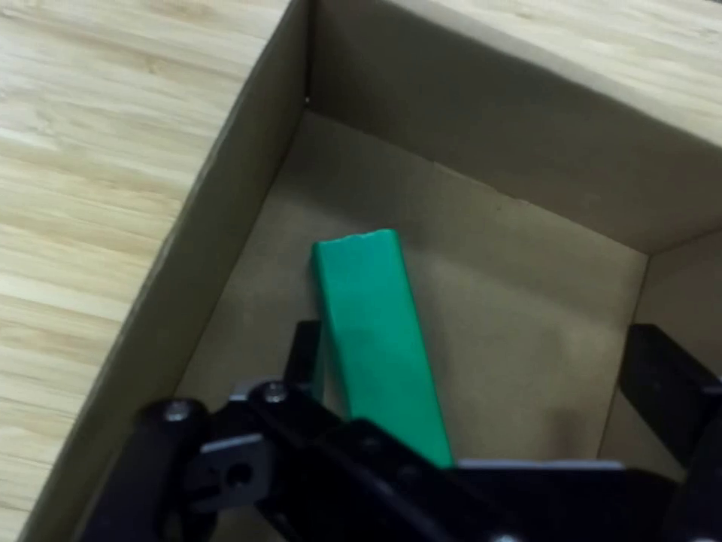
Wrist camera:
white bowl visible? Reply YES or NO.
NO.

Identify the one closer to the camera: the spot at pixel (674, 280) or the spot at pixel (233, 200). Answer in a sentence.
The spot at pixel (233, 200) is closer.

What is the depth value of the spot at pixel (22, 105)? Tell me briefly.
Looks like 0.190m.

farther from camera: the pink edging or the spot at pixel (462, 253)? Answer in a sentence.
I can't spot any pink edging.

